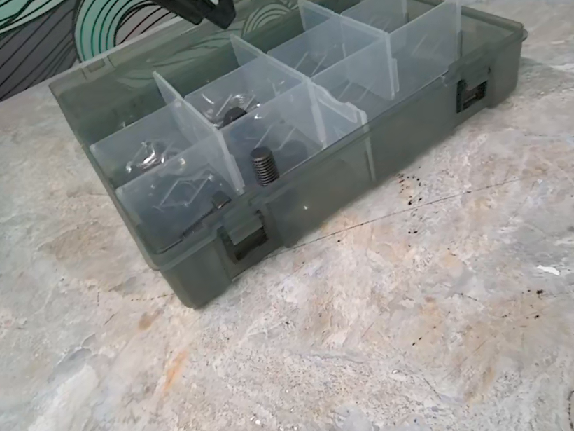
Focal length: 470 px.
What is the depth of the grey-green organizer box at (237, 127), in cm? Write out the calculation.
Physical size ~ 28.3 cm
Edges: (113, 201), (453, 2)
Size in the image = sqrt((453 - 113)**2 + (201 - 2)**2) = 394 px
Distance = focal length * physical size / size in the image = 470 * 28.3 / 394 = 33.8 cm
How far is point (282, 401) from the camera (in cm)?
23.9
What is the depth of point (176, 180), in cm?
30.4
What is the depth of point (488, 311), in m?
0.25
